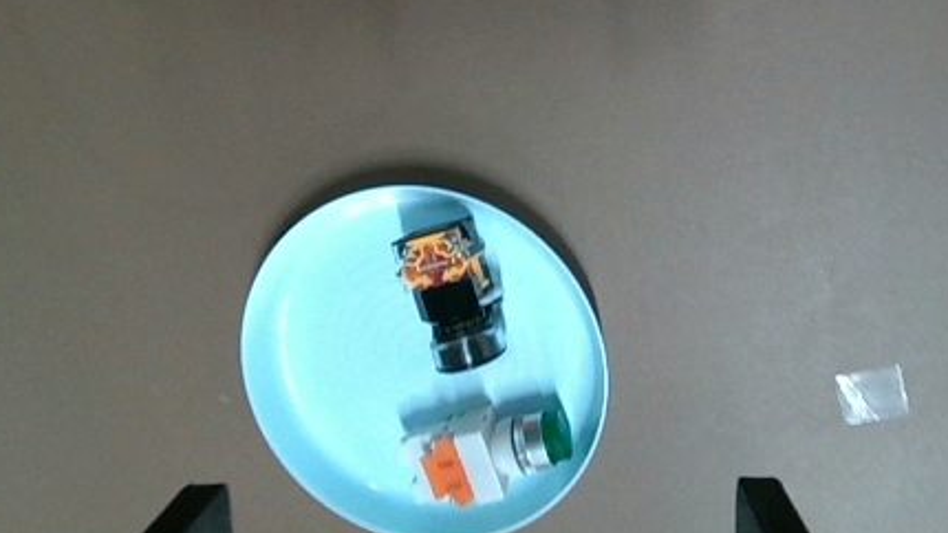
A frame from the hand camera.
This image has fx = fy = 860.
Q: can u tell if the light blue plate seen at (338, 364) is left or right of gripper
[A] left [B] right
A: A
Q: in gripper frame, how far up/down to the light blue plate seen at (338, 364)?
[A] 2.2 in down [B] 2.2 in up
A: A
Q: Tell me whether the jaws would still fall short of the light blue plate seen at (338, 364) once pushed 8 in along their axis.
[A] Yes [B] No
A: A
